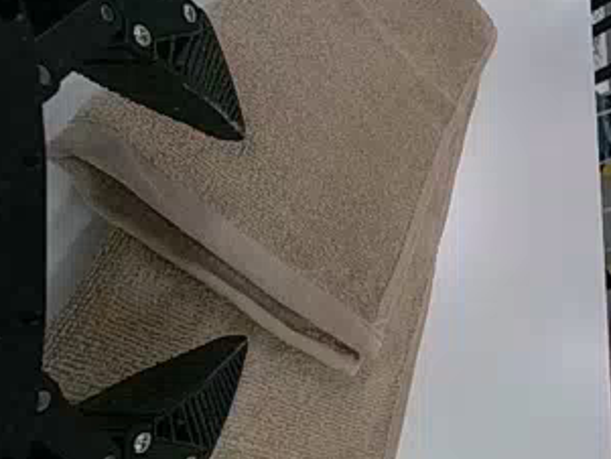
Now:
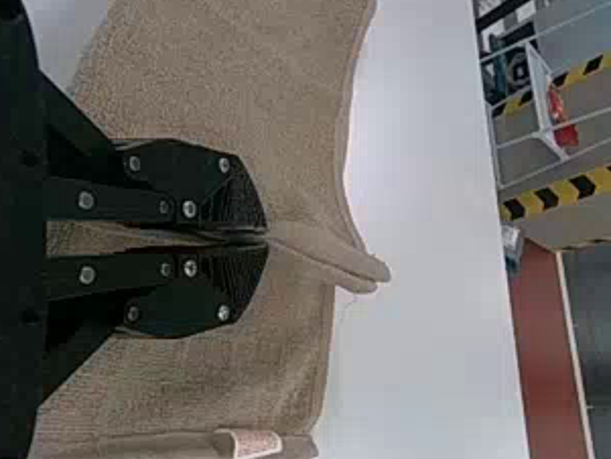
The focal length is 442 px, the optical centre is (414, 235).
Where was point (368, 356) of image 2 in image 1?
out of view
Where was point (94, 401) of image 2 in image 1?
out of view
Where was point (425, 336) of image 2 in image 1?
out of view
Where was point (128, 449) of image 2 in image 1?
out of view
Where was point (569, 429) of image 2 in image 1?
out of view
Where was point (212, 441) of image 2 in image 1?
out of view
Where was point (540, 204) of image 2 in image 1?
out of view
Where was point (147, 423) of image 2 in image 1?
out of view
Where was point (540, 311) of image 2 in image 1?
out of view
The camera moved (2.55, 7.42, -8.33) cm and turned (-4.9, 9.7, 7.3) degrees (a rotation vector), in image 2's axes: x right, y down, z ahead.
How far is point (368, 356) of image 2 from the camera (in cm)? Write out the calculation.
Match in image 1: out of view, so can't triangulate
Depth ≈ 34.5 cm
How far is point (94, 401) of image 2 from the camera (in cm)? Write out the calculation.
Match in image 1: out of view, so can't triangulate
Depth ≈ 18.3 cm
